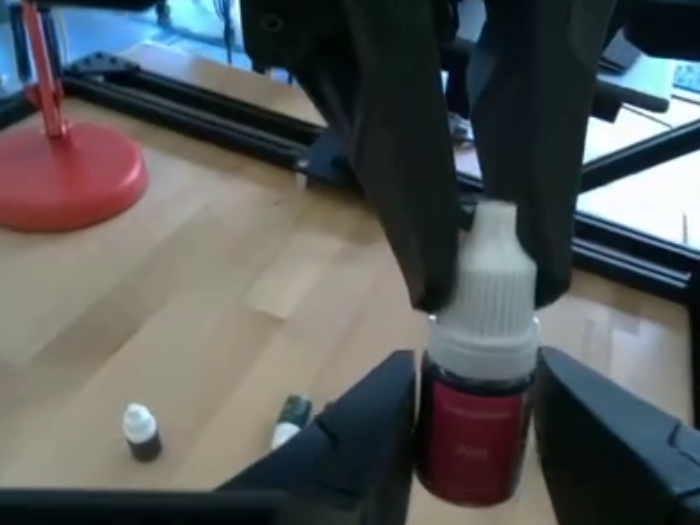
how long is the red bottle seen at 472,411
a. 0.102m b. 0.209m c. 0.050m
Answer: c. 0.050m
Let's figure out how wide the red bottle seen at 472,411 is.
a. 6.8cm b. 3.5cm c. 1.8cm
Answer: c. 1.8cm
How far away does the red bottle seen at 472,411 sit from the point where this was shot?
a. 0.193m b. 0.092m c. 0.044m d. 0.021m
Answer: b. 0.092m
